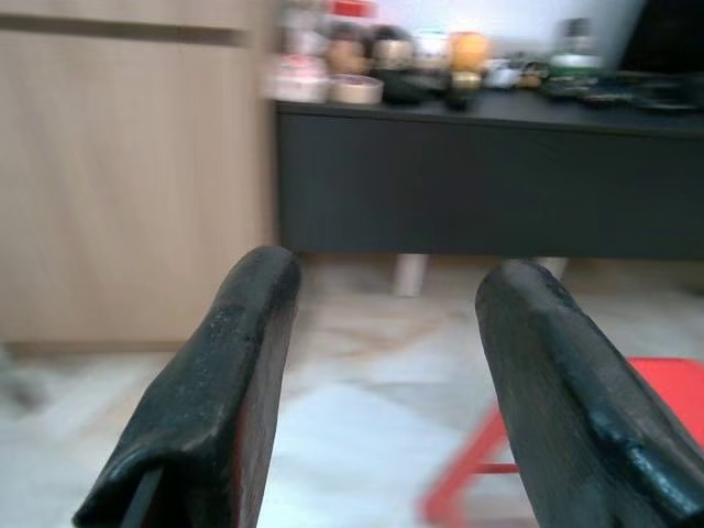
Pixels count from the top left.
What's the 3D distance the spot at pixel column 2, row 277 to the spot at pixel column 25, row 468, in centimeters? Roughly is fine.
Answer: Best guess: 35 cm.
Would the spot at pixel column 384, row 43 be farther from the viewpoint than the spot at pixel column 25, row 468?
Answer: Yes
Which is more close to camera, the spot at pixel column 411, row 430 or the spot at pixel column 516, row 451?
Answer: The spot at pixel column 516, row 451 is closer.
